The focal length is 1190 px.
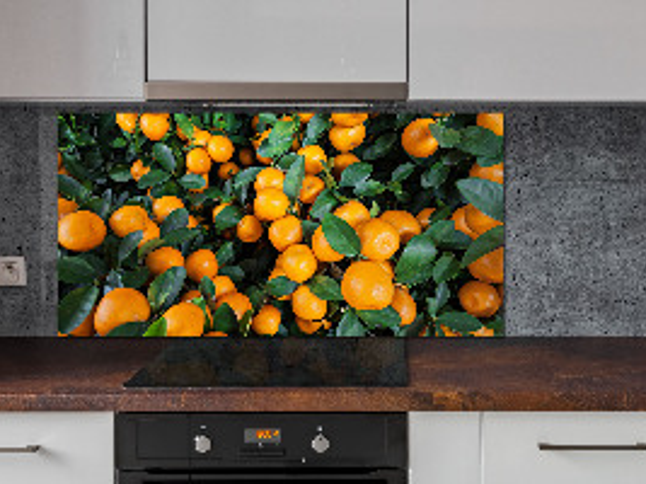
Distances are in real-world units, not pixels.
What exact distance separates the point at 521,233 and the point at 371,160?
36 centimetres

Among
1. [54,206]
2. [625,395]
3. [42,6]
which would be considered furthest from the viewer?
[54,206]

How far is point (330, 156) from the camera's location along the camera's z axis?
2597 millimetres

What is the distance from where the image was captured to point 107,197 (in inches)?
104

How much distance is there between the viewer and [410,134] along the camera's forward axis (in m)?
2.56

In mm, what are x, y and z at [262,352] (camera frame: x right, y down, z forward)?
(-120, 220, 2390)

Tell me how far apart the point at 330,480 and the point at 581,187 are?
964 millimetres

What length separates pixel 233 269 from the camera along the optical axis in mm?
2613

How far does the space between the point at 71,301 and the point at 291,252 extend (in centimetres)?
50

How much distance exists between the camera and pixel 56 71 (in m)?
2.24

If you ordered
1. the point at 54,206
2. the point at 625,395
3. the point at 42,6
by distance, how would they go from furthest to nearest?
the point at 54,206 > the point at 42,6 > the point at 625,395

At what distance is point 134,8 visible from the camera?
7.33 ft

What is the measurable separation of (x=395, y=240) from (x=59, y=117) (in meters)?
0.78

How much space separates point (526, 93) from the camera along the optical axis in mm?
2180

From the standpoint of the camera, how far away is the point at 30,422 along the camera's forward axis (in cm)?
199

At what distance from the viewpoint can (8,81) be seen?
7.35ft

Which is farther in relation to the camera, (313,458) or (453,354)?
(453,354)

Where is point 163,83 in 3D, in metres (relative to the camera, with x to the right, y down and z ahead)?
(-0.29, -0.29, 2.22)

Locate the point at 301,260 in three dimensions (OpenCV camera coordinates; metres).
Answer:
(-0.05, 0.04, 2.57)

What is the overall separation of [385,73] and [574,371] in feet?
2.12

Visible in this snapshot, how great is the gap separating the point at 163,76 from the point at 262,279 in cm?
57

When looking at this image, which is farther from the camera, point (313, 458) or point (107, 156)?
point (107, 156)

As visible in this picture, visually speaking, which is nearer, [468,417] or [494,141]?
[468,417]
